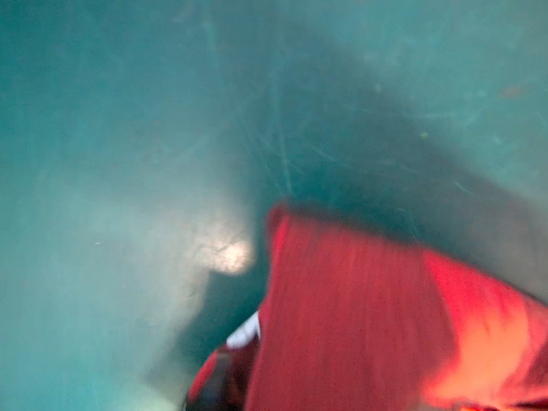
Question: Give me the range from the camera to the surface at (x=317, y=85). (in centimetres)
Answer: About 8.6cm

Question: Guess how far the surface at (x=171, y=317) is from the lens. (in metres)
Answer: About 0.135m

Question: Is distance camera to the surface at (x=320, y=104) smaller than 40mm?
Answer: No

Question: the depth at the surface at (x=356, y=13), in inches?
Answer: About 3.0in

